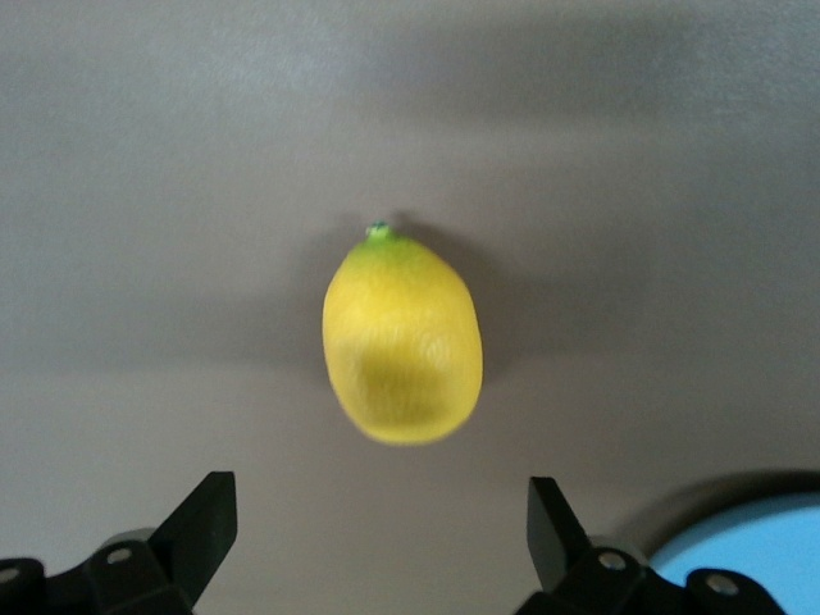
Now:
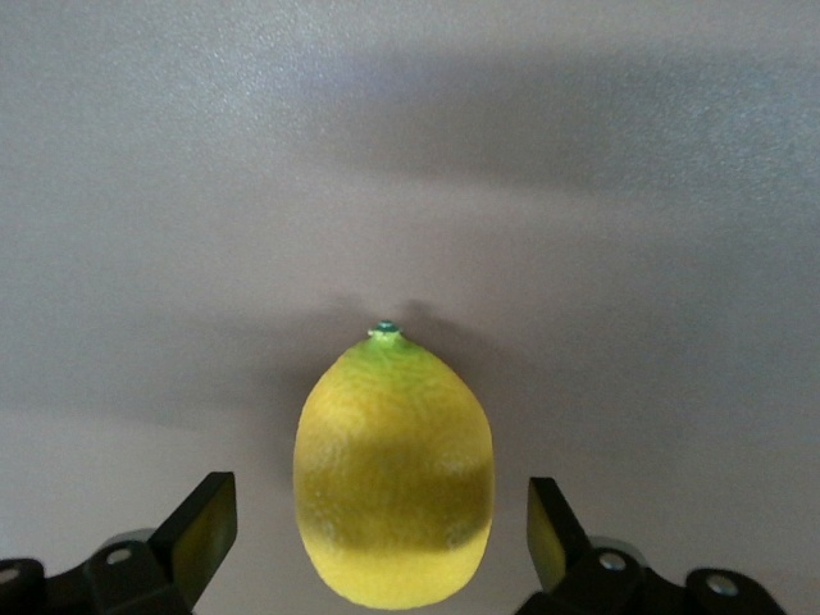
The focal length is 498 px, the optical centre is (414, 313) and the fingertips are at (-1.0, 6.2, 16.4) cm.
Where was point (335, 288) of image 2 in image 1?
[339, 208]
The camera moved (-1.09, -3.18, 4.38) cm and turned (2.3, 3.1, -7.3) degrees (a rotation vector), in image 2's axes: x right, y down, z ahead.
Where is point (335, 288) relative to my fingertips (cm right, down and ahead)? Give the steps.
Match in image 1: (339, 208)
Lens distortion: small
Without the rotation = (339, 208) rotated by (-2.3, -3.1, 7.3) degrees = (325, 217)
Disparity in y = 217 - 288 = -71 px
Pixels from centre = 217 - 313 = -96 px
Depth = (focal length × move down - pixels from centre × move ahead) / disparity = (498 × (-3.18) - (-96) × 4.38) / (-71) = (-1583.64 - (-420.48)) / (-71) = -1163.16 / (-71) = 16.4 cm
Right of the camera = (x - centre x) × depth / focal length = (335 - 414) × 16.4 / 498 = -2.6 cm
Down from the camera = (y - centre y) × depth / focal length = (288 - 313) × 16.4 / 498 = -0.8 cm
Offset = (right, down, depth) - fingertips = (-2.6, -0.8, 16.4) - (-1.0, 6.2, 16.4) = (-1.6, -7.0, 0.0) cm
Between the fingers? no
